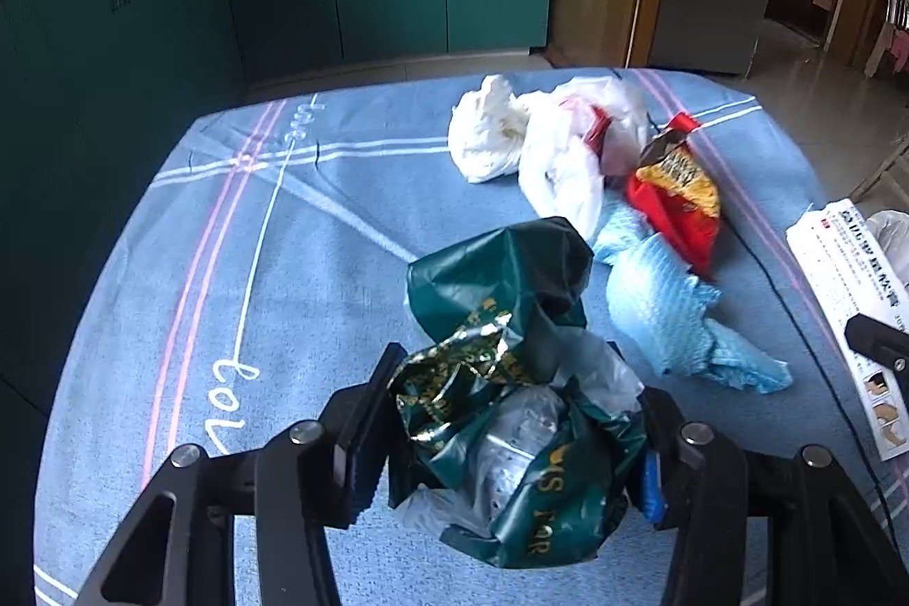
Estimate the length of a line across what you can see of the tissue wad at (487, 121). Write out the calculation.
Physical size ~ 6.6 cm
Opposite edges: (476, 183), (497, 74)
Size in pixels = sqrt((497 - 476)**2 + (183 - 74)**2) = 111 px
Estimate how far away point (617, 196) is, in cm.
20.4
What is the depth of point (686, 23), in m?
1.513
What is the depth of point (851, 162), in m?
1.318
